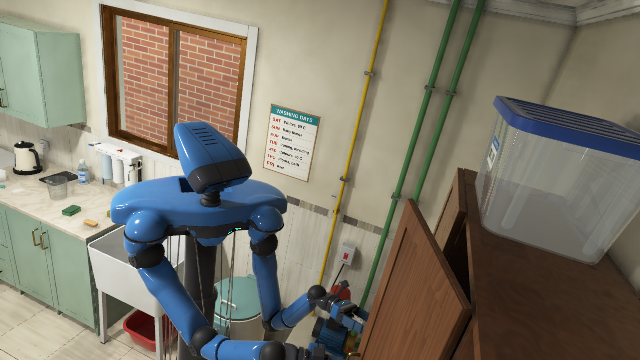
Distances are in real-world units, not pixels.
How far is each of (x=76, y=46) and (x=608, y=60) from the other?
9.588ft

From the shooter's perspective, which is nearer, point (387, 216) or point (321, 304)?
point (321, 304)

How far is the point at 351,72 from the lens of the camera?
1835 millimetres

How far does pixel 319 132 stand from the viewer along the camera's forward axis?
200.6 cm

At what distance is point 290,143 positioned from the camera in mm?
2084

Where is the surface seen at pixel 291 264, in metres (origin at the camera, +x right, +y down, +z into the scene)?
(-0.196, 0.581, 2.388)

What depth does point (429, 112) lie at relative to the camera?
5.791ft

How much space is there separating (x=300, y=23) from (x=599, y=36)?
4.237ft

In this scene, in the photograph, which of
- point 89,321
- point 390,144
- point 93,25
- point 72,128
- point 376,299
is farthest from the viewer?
point 72,128

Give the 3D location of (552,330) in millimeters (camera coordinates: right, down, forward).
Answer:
(332, 215, 496)

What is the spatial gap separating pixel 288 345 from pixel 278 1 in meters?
1.660

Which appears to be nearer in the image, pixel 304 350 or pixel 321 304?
pixel 304 350

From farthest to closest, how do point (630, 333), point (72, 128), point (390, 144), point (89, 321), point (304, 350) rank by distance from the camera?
point (72, 128) > point (89, 321) > point (390, 144) > point (304, 350) > point (630, 333)

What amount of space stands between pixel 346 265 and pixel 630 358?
1806mm

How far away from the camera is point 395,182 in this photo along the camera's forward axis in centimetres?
194.6

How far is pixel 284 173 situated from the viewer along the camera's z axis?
85.26 inches

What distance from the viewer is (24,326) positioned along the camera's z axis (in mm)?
2492

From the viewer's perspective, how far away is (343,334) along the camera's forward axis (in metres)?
2.151

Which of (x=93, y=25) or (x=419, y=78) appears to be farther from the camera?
(x=93, y=25)

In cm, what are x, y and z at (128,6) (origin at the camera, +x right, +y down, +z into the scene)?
(-118.9, -107.7, 215.8)

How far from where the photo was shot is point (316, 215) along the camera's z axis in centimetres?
219.2

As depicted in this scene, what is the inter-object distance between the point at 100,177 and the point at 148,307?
48.96 inches

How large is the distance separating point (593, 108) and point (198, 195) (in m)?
1.361
